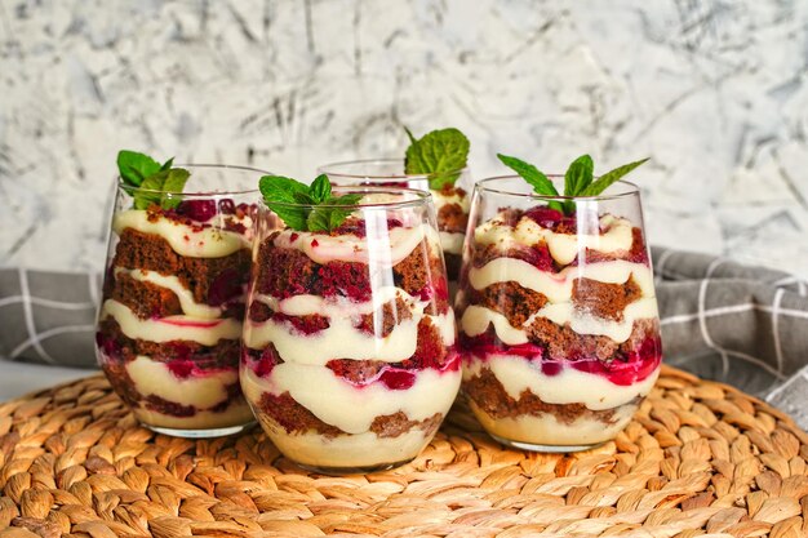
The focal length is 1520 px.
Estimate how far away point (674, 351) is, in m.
0.887
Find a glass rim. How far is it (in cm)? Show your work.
Position in the image: (365, 205)
Endpoints: (261, 203), (431, 195)
Size in the image = √((431 - 261)² + (203 - 195)²) = 170 px
Real size ≈ 7.1 cm
Depth = focal length × real size / size in the image = 1520 × 7.1 / 170 = 63.5 cm
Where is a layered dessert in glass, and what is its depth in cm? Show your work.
Position in the image: (353, 334)
Endpoints: (337, 471), (365, 187)
Size in the image = √((365 - 337)² + (471 - 187)²) = 285 px
Real size ≈ 11.5 cm
Depth = focal length × real size / size in the image = 1520 × 11.5 / 285 = 61.3 cm
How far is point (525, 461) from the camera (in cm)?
67.1
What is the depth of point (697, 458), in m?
0.678
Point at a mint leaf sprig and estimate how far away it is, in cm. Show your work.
Position in the image: (572, 179)
Endpoints: (500, 160), (646, 161)
Size in the image = √((646 - 500)² + (161 - 160)²) = 146 px
Real size ≈ 6.4 cm
Depth = focal length × real size / size in the image = 1520 × 6.4 / 146 = 66.6 cm
